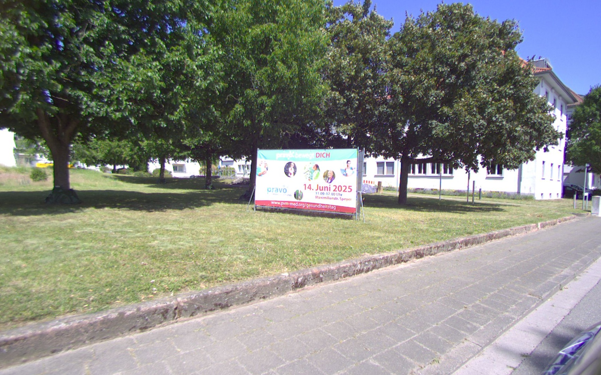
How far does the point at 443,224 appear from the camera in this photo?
8749 millimetres

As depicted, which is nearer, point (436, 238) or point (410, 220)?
point (436, 238)

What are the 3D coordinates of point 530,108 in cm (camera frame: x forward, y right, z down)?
(1401, 964, -317)

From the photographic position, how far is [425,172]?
3541 cm

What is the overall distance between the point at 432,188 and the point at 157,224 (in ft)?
104

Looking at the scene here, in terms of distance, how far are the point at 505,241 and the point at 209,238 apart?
6.95 metres

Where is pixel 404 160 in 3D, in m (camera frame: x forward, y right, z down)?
(18.97, 5.91, -1.47)

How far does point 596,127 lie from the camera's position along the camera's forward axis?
32.9 m

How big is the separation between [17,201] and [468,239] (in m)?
14.1

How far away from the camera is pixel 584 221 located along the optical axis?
1321cm

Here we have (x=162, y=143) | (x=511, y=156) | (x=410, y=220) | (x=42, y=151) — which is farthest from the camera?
(x=42, y=151)

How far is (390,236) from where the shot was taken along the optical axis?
22.2 feet

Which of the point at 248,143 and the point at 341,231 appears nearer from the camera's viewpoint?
the point at 341,231

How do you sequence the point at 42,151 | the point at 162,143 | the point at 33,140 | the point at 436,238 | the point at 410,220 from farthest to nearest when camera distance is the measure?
1. the point at 42,151
2. the point at 162,143
3. the point at 33,140
4. the point at 410,220
5. the point at 436,238

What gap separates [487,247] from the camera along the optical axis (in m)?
7.31

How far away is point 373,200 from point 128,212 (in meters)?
15.5

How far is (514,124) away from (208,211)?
12028mm

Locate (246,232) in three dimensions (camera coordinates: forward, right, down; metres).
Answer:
(6.76, -1.09, 0.88)

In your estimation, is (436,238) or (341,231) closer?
(436,238)

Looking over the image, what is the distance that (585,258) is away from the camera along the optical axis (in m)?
6.82

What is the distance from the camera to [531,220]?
11.2 m

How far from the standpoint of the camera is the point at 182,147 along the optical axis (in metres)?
30.6

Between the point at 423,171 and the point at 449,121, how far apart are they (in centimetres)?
2254
